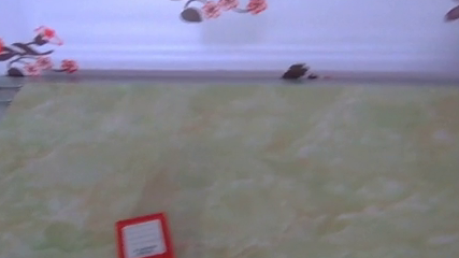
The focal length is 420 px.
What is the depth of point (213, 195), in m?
0.366
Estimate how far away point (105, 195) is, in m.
0.368
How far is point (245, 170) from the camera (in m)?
0.387
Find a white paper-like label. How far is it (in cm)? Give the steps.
Pixel: (143, 238)
Opposite edges: (124, 243), (162, 236)
Span in the image = sqrt((162 - 124)^2 + (243 - 236)^2) = 39 px
True span: about 2.8 cm
Depth = focal length * true span / span in the image = 420 * 2.8 / 39 = 30.2 cm
